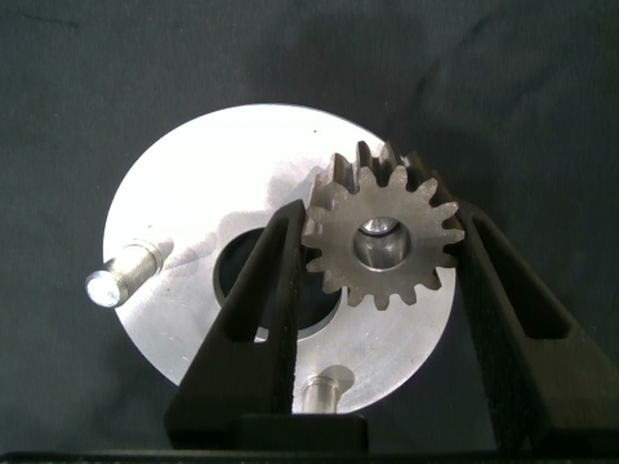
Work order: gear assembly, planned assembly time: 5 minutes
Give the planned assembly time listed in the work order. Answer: The planned assembly time is 5 minutes.
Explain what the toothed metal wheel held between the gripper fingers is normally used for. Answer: It is a gear, normally used to transmit rotation and torque between parts of a machine.
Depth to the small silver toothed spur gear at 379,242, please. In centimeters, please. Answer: 11.1 centimetres
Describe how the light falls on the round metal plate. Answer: The light reflects brightly off the plate's shiny surface, with some softer shadows across it.
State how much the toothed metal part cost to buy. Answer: I can't tell its price from the photo.
